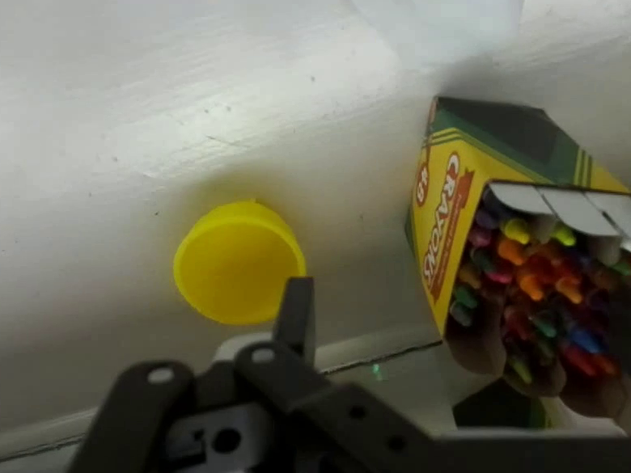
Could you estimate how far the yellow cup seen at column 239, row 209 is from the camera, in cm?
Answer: around 28 centimeters
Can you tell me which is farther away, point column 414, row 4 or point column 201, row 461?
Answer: point column 414, row 4
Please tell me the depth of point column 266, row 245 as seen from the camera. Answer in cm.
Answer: around 30 centimeters
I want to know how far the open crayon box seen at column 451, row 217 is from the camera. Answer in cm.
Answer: around 23 centimeters
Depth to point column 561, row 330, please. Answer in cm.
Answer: around 22 centimeters
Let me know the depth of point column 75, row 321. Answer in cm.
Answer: around 33 centimeters
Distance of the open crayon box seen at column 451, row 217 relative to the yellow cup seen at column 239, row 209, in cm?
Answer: around 10 centimeters
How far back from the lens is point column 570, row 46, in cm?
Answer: around 26 centimeters
